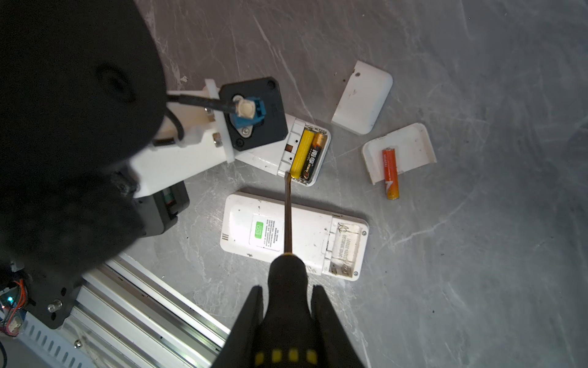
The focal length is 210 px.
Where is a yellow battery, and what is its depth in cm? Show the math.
Position in the image: (307, 134)
Endpoints: (293, 177), (309, 131)
Size in pixels = sqrt((309 - 293)^2 + (177 - 131)^2) = 49 px
True size: about 4.3 cm
Depth = focal length * true size / size in pixels = 210 * 4.3 / 49 = 18.4 cm
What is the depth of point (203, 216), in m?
0.222
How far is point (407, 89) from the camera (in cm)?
18.7
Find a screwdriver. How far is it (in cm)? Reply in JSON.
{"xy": [286, 334], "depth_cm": 6.6}
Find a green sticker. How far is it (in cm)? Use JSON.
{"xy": [260, 224], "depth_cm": 19.5}
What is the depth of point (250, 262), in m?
0.218
